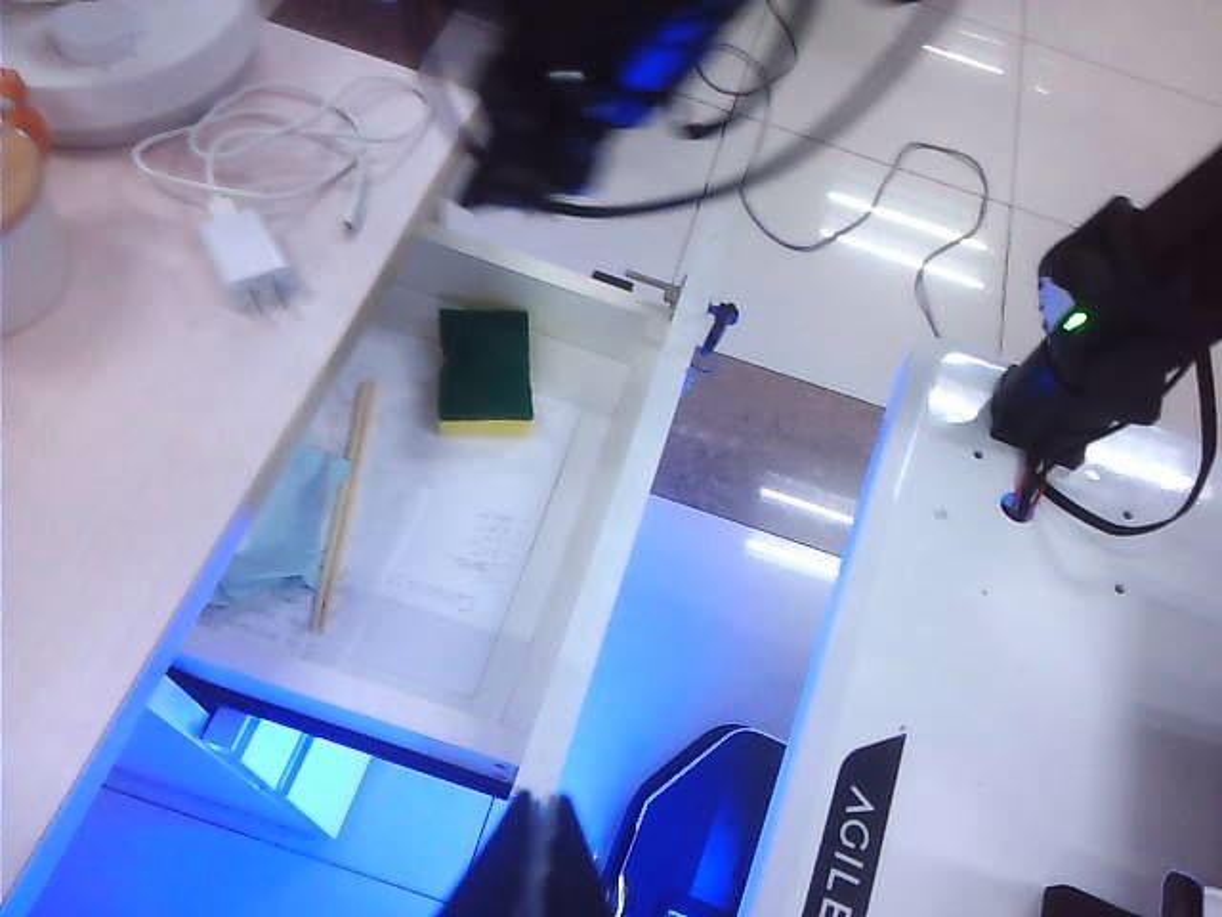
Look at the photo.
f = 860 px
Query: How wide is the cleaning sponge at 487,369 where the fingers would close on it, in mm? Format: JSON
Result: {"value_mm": 70}
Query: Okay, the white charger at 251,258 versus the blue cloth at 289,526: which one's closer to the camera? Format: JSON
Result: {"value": "white charger"}
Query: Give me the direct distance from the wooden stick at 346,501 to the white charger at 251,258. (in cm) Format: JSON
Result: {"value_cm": 19.9}
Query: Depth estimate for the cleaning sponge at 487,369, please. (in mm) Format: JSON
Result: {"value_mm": 672}
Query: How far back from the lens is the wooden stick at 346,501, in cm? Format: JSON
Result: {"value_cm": 61.9}
